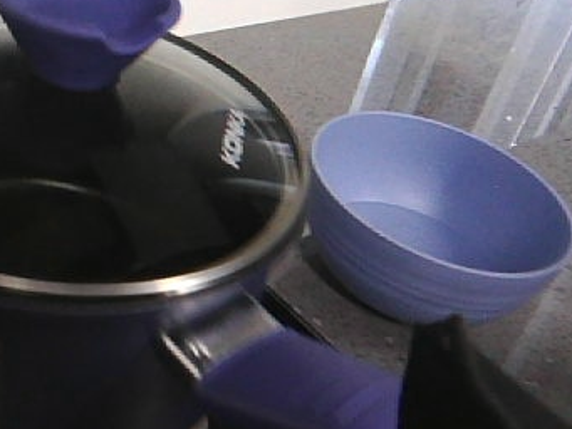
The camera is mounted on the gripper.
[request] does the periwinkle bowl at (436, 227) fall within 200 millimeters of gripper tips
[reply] No
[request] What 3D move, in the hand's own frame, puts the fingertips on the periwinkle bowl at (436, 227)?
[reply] 147 millimeters right / 157 millimeters down / 364 millimeters forward
